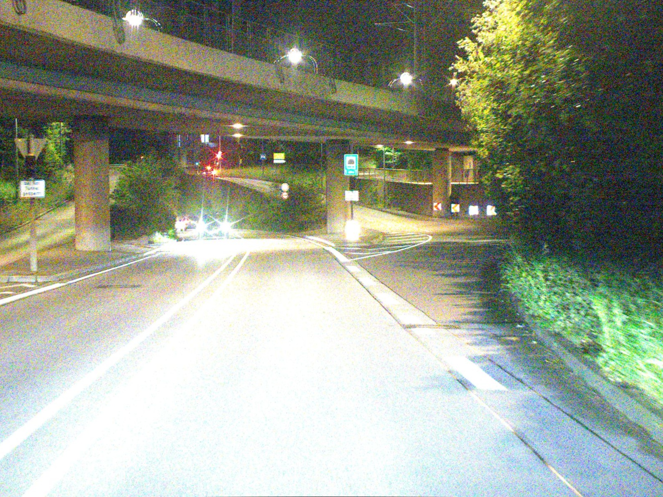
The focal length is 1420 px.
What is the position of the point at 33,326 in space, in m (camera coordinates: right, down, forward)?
(-4.15, 1.09, 19.76)

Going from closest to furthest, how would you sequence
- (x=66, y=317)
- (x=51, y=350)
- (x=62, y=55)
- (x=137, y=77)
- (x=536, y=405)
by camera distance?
(x=536, y=405) → (x=51, y=350) → (x=66, y=317) → (x=62, y=55) → (x=137, y=77)

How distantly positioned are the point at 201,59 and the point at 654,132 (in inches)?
1382

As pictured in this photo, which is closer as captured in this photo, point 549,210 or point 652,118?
point 652,118

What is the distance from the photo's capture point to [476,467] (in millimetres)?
8830

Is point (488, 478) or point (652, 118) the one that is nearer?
point (488, 478)

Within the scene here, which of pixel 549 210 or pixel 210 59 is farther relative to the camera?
pixel 210 59

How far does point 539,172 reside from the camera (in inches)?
720

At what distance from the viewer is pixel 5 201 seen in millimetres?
75288

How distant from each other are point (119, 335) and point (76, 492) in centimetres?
1023

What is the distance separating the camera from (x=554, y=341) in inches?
689

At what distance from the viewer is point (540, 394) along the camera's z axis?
12.5 m

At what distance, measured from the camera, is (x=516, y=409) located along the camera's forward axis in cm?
1159

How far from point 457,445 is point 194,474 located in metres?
2.11

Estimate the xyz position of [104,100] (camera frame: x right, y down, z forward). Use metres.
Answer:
(-7.02, -4.55, 43.76)

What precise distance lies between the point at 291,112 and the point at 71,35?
26597 millimetres

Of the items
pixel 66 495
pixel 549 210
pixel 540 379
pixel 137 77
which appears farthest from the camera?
pixel 137 77

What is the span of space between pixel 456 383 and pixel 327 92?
47.3 metres

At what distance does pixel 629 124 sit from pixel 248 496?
6.20 metres

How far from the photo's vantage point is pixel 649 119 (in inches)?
500

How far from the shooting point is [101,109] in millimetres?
48614

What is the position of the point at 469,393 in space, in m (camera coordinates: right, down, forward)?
(1.22, 1.27, 12.58)

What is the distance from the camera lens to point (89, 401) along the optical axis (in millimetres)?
11884
